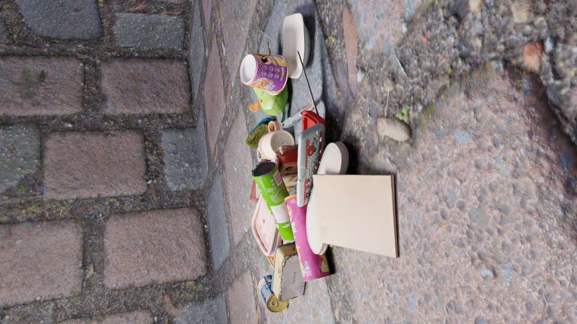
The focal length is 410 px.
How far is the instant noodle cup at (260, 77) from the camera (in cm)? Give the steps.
Opposite edges: (239, 74), (287, 74)
Physical span across the view ≈ 13.0 cm
Span in the image = 287 - 239 = 48 px
Distance = focal length × physical span / span in the image = 410 × 13.0 / 48 = 111.0 cm
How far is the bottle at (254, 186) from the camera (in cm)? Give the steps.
Opposite edges: (264, 157), (256, 202)
Physical span across the view ≈ 15.4 cm
Span in the image = √((264 - 256)² + (202 - 157)²) = 46 px
Distance = focal length × physical span / span in the image = 410 × 15.4 / 46 = 137.3 cm
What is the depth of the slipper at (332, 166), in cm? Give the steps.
Opposite edges: (341, 141), (314, 253)
Physical span across the view ≈ 25.6 cm
Span in the image = √((341 - 314)² + (253 - 141)²) = 115 px
Distance = focal length × physical span / span in the image = 410 × 25.6 / 115 = 91.3 cm
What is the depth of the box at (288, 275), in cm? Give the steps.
Opposite edges: (278, 246), (292, 298)
Physical span across the view ≈ 15.5 cm
Span in the image = √((292 - 278)² + (298 - 246)²) = 54 px
Distance = focal length × physical span / span in the image = 410 × 15.5 / 54 = 117.7 cm
